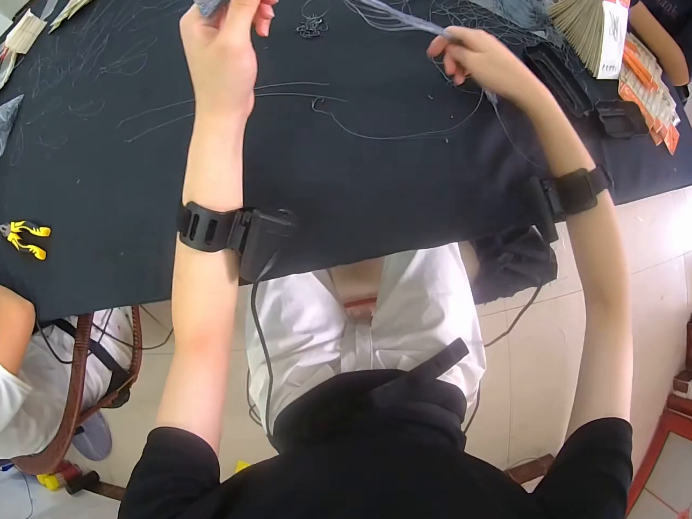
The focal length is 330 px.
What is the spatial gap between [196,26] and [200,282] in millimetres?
198

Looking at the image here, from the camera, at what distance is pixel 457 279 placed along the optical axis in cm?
51.6

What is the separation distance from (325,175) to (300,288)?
0.238 meters

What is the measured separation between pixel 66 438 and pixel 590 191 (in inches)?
30.58

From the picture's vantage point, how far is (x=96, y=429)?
1.052 metres

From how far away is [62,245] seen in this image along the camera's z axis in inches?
13.75

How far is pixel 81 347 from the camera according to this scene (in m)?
0.404

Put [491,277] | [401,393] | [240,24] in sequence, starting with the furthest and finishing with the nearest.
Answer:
[491,277] > [401,393] > [240,24]

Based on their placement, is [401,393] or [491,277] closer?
[401,393]

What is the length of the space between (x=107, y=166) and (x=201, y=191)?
0.859ft

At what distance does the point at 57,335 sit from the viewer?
0.520 m

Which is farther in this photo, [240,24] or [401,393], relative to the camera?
[401,393]

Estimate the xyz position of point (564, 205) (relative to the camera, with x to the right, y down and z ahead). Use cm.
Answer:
(21.4, -5.1, 26.6)

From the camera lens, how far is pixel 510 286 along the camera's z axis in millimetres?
968

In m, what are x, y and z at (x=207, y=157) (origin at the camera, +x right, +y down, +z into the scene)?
(-0.097, -0.073, 0.212)

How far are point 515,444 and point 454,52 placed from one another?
1.137 meters

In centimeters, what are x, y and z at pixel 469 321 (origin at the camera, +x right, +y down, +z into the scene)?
(20.8, 10.3, 51.9)

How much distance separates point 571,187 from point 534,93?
9.1 centimetres

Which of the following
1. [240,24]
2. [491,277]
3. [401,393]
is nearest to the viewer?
[240,24]

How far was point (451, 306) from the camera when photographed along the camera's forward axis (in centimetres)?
49.4

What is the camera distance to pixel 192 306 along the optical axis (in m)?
0.256

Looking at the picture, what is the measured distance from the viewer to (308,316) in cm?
51.1
